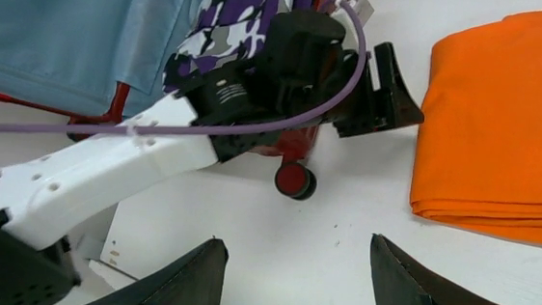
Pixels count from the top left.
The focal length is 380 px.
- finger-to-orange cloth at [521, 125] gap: 430 mm.
